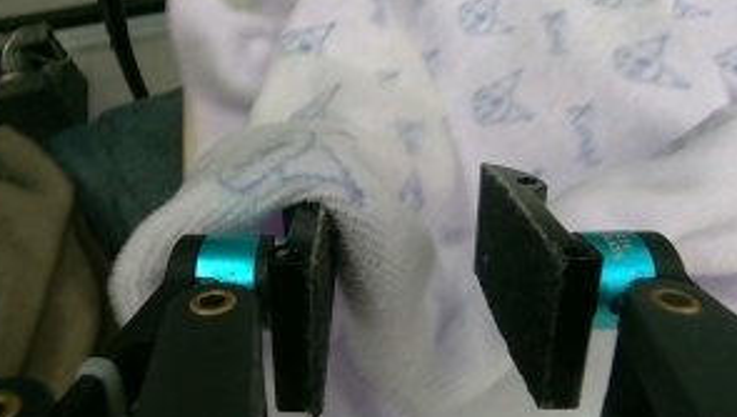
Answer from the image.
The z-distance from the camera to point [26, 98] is 0.988 m.
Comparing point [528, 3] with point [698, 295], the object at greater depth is point [528, 3].
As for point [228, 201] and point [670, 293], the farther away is point [228, 201].
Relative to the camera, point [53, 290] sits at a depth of 0.277 m.
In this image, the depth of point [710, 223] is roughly 0.172 m.
